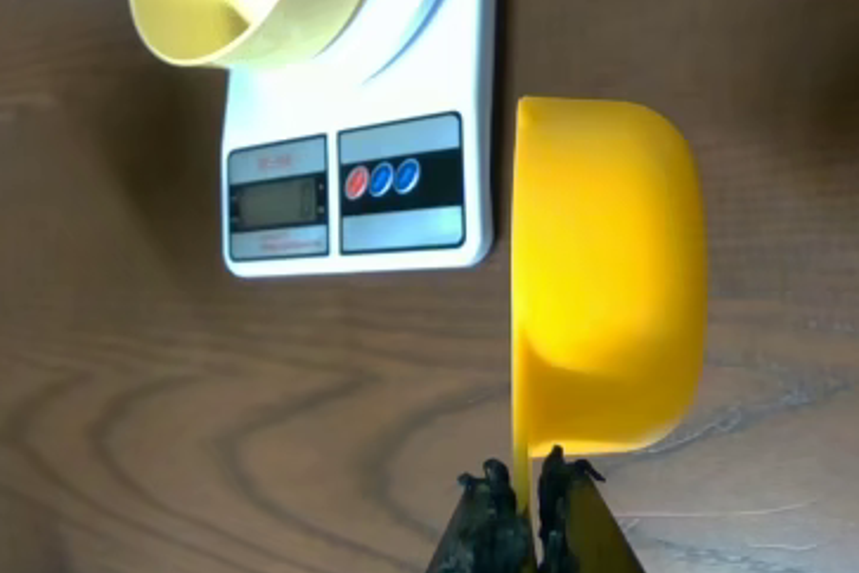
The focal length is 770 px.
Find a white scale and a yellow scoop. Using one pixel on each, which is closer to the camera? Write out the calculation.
White scale: at (358, 129), depth ≈ 33.8 cm
Yellow scoop: at (611, 230), depth ≈ 10.1 cm
Depths: 10.1 < 33.8
Closer to the camera: yellow scoop
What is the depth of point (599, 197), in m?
0.10
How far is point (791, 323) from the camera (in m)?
0.25
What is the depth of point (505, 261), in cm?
31.4
